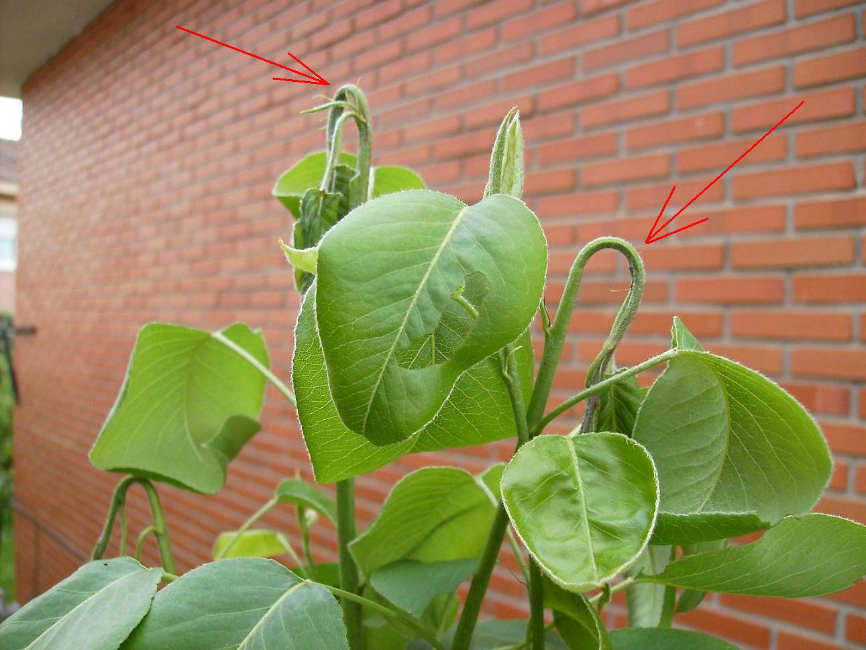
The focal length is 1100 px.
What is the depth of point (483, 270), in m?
0.77
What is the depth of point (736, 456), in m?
0.87
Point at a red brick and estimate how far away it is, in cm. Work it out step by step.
Pixel: (795, 39)
Edges: (734, 54), (854, 26)
Size in pixels = sqrt((854 - 734)^2 + (54 - 26)^2) = 123 px
Physical size: about 20.0 cm
Distance from the camera = focal length * physical size / size in pixels = 1100 * 20.0 / 123 = 178.9 cm
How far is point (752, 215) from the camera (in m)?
1.86
